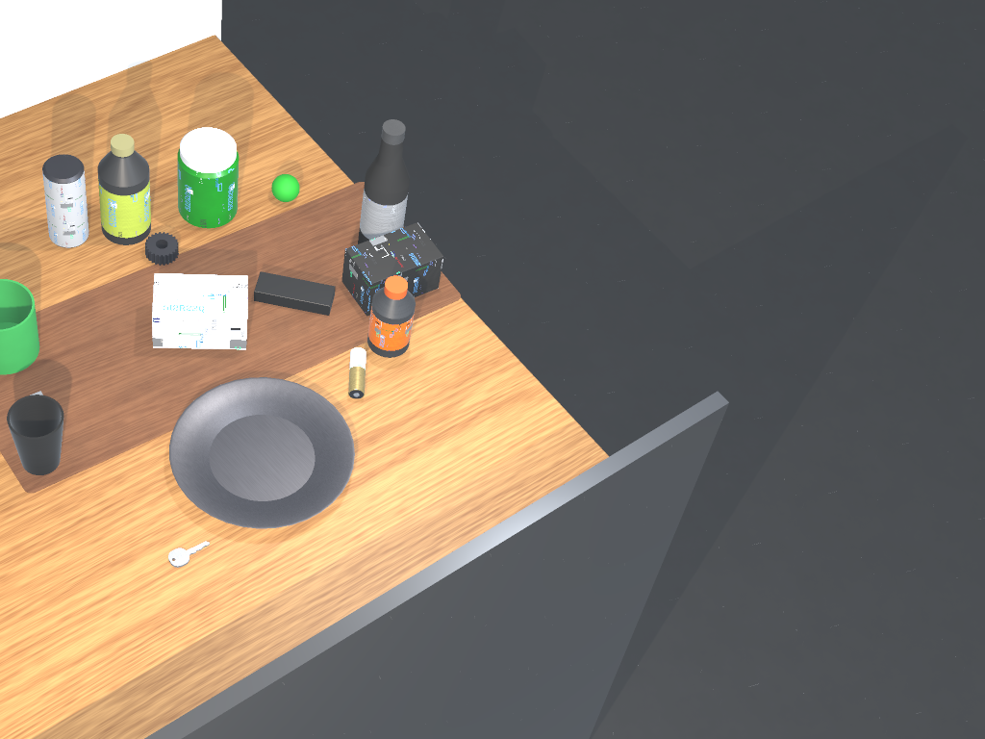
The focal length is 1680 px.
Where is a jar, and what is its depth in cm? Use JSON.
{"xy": [208, 177], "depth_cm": 225.7}
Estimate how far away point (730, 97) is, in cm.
368.4
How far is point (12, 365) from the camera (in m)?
2.134
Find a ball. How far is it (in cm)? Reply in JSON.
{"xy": [285, 188], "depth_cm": 236.2}
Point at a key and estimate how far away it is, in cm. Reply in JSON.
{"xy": [184, 554], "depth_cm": 201.6}
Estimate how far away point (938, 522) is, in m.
3.056
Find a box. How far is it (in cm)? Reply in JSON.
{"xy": [390, 261], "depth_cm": 226.0}
